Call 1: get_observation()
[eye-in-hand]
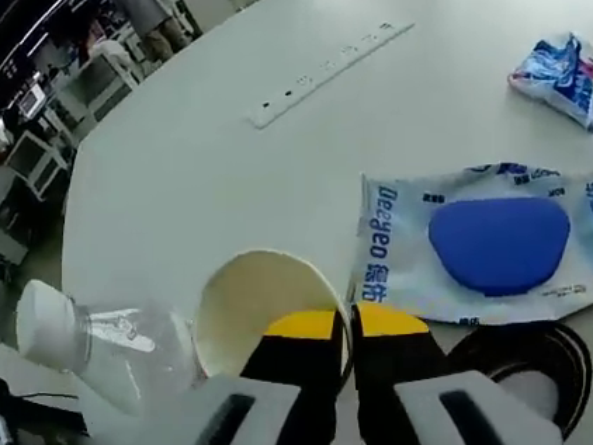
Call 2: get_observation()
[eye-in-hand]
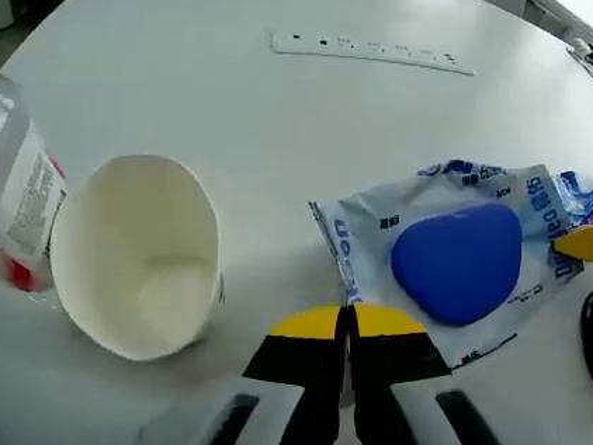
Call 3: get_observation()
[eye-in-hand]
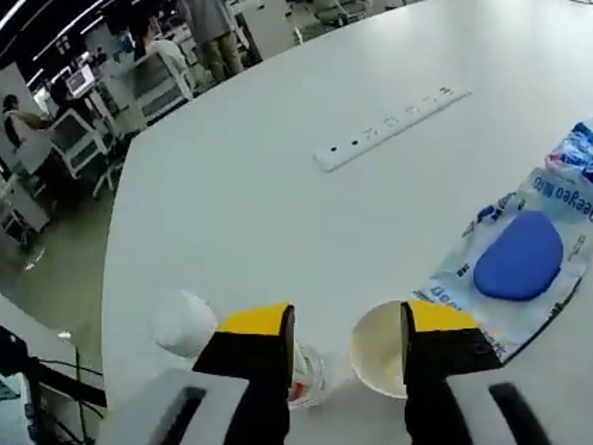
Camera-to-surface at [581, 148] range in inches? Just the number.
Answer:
9.5
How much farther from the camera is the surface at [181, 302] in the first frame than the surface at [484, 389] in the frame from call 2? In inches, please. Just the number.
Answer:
5.2
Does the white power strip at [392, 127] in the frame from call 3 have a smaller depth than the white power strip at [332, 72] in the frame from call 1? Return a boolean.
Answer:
false
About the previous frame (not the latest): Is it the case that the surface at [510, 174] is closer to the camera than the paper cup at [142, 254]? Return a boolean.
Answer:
false
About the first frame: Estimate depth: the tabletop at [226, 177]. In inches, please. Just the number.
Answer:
13.1
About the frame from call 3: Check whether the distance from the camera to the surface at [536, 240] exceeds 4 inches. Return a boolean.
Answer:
true
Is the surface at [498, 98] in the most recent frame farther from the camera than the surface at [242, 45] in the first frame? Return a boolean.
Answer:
false
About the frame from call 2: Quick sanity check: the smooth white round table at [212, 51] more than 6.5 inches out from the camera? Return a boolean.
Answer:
true
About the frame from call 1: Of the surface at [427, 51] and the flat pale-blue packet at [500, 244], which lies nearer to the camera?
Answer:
flat pale-blue packet at [500, 244]
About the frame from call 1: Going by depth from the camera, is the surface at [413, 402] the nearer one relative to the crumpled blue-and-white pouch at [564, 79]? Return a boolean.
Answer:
true
